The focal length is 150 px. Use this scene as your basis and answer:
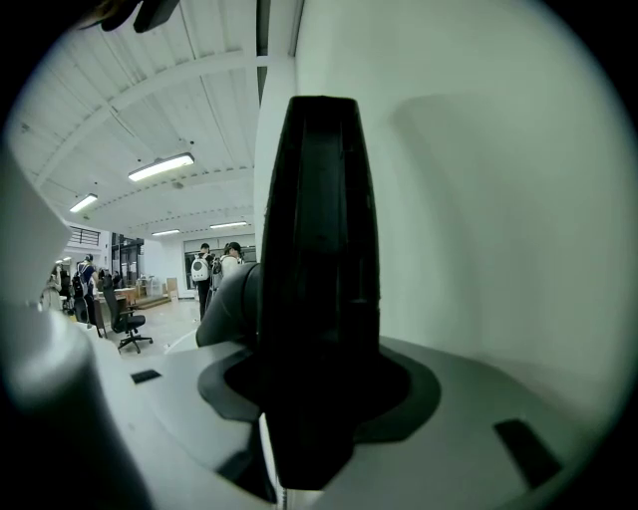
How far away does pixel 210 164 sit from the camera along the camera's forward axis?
2.053m

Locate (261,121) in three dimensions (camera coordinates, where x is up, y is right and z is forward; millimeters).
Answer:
(568, -245, 486)

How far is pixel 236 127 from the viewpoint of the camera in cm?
148.5

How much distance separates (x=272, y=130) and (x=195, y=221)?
5.429 metres

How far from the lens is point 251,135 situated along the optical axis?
1.712 metres

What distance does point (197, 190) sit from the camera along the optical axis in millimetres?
2700

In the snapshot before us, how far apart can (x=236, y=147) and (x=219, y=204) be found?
238.2cm

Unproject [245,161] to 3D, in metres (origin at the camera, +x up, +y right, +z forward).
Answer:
(1.640, -1.296, 2.232)

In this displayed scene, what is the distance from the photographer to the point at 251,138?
1766 millimetres

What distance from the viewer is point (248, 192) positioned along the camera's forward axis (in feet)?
11.013

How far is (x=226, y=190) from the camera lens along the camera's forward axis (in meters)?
3.033

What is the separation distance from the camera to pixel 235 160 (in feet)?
7.028

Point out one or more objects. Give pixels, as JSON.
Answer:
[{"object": "black floor nozzle", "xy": [319, 248]}]
